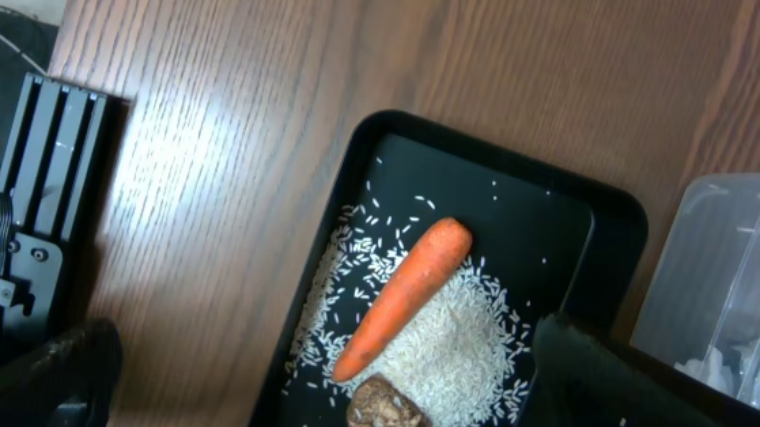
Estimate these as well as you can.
1. Which horizontal direction does the carrot take toward the black tray near (559, 218) in this image, right or left?
right
2. Please say whether the carrot is too wide for gripper fingers that open to 50 mm.
no
